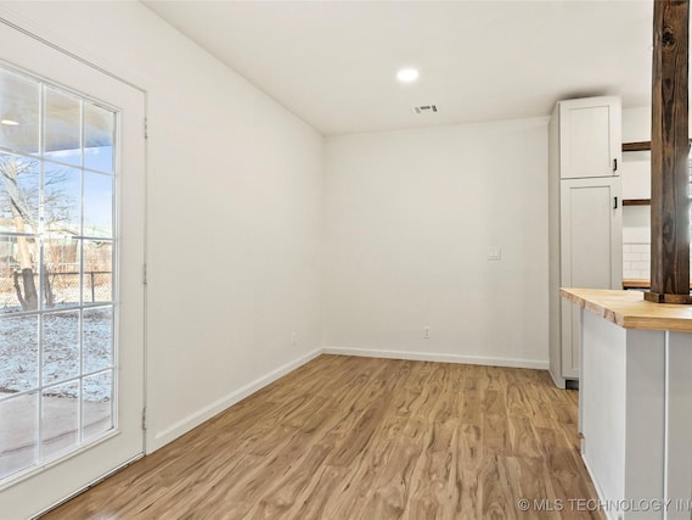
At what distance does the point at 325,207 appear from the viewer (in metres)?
5.14

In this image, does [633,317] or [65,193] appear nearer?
[633,317]

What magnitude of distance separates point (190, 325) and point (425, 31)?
246cm

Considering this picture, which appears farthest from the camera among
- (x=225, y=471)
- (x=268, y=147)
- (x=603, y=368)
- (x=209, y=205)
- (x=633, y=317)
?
(x=268, y=147)

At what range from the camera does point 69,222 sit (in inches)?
80.4

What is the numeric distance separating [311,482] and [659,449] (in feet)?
4.98

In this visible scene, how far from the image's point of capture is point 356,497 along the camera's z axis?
79.7 inches

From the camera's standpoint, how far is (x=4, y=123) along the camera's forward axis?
1746mm

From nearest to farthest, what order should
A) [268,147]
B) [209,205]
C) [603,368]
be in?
[603,368]
[209,205]
[268,147]

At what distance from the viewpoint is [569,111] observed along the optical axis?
3.73 m

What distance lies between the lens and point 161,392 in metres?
2.59

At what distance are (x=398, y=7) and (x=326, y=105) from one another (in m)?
1.69

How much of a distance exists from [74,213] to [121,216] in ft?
0.88

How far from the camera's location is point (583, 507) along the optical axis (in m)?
1.92

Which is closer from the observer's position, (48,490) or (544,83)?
(48,490)

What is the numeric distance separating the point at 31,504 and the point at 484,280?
4008 millimetres

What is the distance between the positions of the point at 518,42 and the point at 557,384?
283 centimetres

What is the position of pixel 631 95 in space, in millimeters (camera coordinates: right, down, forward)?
(2543, -1460, 3756)

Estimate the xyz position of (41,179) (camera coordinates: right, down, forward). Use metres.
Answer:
(-1.34, -0.35, 1.89)

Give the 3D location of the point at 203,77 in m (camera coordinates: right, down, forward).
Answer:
(-0.99, -1.27, 2.97)

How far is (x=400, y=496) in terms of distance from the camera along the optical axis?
6.67 feet

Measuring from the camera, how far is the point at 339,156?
508 centimetres

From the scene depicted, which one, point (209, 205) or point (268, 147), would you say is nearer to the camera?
point (209, 205)
